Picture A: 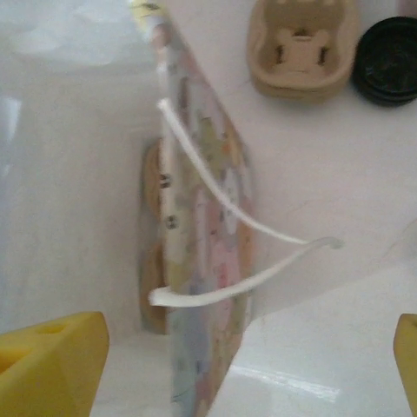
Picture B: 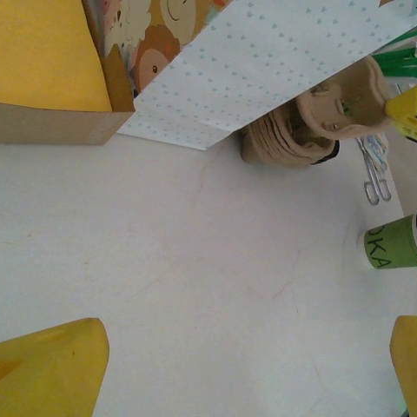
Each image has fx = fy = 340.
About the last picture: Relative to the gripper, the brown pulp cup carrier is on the right.
